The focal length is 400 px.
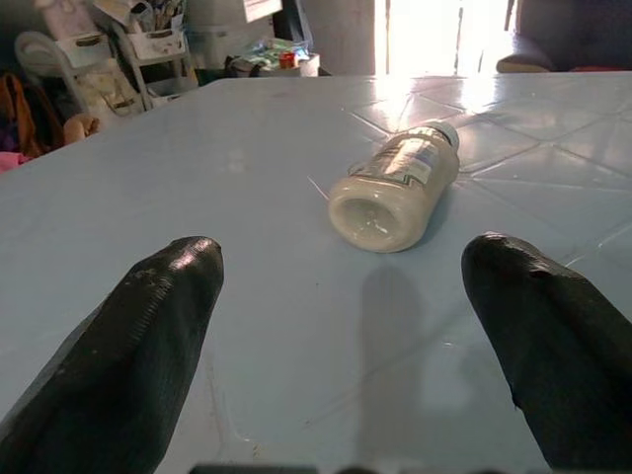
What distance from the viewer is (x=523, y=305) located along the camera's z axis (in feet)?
0.25

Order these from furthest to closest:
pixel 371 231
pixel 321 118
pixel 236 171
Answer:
1. pixel 321 118
2. pixel 236 171
3. pixel 371 231

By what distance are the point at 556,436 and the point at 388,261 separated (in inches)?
7.08

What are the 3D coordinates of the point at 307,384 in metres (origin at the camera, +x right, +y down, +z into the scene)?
(-0.005, 0.066, 0.179)

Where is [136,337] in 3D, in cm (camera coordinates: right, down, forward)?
(-2.8, 1.6, 6.2)

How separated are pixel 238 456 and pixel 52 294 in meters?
0.17

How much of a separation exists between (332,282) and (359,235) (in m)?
0.03

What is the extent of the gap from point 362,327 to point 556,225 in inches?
6.29

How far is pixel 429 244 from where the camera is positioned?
26.0 centimetres

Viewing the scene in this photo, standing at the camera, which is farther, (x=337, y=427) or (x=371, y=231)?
(x=371, y=231)

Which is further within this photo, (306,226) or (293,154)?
(293,154)

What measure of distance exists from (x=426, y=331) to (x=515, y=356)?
0.401 feet

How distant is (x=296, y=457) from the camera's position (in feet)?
0.50

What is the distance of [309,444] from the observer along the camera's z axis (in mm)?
156

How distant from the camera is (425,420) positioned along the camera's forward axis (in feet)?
0.53

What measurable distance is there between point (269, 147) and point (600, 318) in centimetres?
39.5

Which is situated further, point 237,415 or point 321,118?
point 321,118

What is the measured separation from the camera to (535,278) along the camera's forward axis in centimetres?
7.6

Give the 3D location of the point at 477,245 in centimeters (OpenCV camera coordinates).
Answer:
(4.0, 0.2, 10.0)

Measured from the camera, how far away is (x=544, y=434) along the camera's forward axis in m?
0.07

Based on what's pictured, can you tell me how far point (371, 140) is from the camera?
1.392 ft

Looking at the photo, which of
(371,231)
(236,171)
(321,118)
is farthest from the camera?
(321,118)

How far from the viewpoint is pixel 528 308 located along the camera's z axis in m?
0.07
